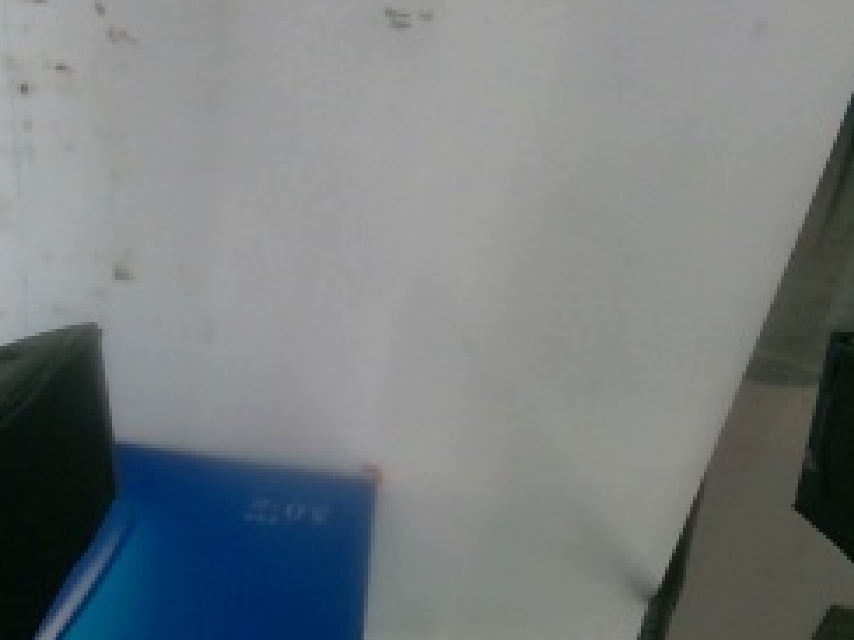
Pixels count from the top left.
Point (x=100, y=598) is nine centimetres above the work surface.
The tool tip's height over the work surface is eighteen centimetres.
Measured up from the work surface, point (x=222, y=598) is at eight centimetres.
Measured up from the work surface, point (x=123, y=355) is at zero centimetres.
